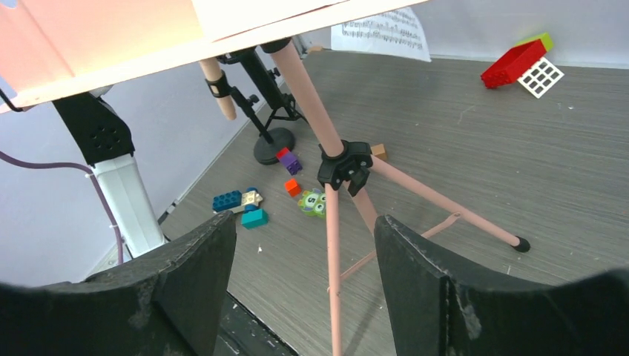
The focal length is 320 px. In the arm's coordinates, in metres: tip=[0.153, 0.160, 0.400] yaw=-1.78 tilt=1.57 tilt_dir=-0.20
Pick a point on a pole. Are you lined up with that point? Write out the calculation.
Pole: pixel (308, 100)
Going straight down, the gripper lands: below the image
Error right in the image ≈ -0.014 m
Error up in the image ≈ 0.145 m
Image right, in the arm's axes = (cos(yaw), sin(yaw)) = (cos(-1.78), sin(-1.78)) = (-0.208, -0.978)
Image up, in the arm's axes = (-sin(yaw), cos(yaw)) = (0.978, -0.208)
Move = error right × image right + error up × image up = -0.014 × (-0.208, -0.978) + 0.145 × (0.978, -0.208) = (0.145, -0.016) m
New position = tip + move = (0.153, 0.160) + (0.145, -0.016) = (0.298, 0.144) m
Distance to move = √(0.145² + (-0.016)²) = 0.146 m
Lined up (within 0.02 m)? 0.146 ≥ 0.02, so no
